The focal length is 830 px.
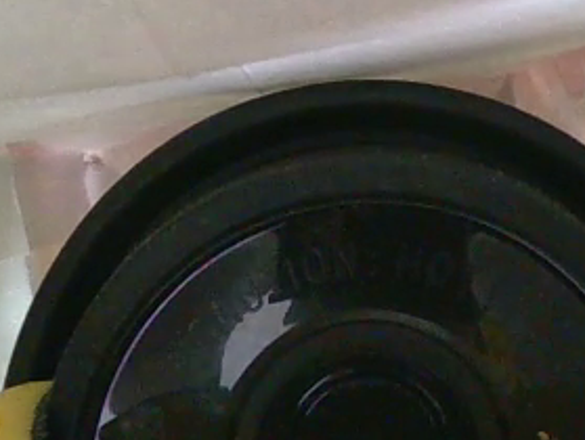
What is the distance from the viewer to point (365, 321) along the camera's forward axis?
0.08 metres

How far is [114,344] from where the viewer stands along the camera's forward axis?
3.37 inches

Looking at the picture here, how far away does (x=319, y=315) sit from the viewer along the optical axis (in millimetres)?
83

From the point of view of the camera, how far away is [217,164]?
0.316ft

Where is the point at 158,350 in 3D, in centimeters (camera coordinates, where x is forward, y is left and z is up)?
(8.5, 1.3, -1.3)

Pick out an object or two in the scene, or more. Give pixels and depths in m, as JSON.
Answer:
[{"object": "takeout coffee", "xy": [365, 319], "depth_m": 0.083}]

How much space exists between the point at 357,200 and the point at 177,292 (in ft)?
0.07

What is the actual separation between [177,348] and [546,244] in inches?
1.51

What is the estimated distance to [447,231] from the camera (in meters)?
0.08

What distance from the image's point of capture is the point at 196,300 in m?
0.09

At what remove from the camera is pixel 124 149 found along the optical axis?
0.21 m

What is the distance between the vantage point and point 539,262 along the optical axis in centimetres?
8.2

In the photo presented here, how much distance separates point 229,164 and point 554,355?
0.136 feet

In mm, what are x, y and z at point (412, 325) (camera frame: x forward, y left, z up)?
(83, -12, -10)

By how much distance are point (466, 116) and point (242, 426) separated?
0.136 feet
